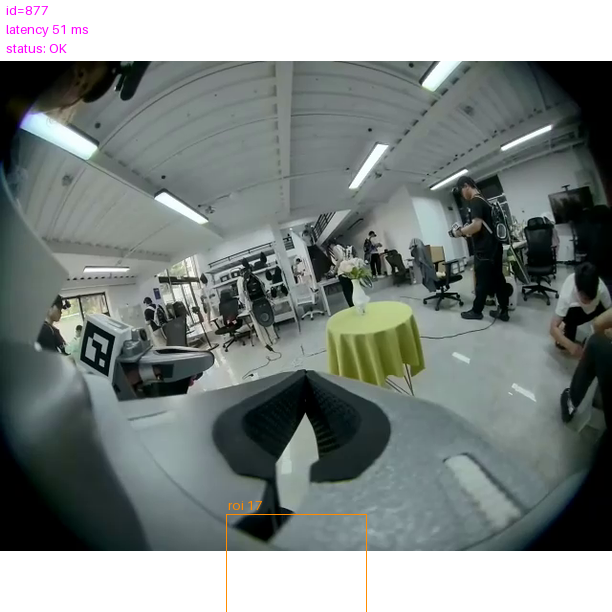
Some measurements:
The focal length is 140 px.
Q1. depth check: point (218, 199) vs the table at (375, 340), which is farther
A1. point (218, 199)

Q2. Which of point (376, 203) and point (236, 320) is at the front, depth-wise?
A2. point (236, 320)

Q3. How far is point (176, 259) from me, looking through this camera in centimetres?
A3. 351

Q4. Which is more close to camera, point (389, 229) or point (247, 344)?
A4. point (247, 344)

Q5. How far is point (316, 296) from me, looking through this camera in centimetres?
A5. 335

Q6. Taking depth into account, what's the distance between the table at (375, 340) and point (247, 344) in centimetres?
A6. 278

